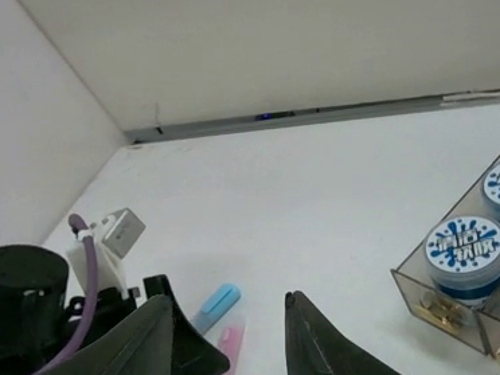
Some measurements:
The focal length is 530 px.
How far is the blue-capped highlighter @ (227, 295) in front of your fingers, counting only the direction they point? 242 mm
The blue-capped highlighter @ (227, 295) sideways from the fingers: how far? 15 mm left
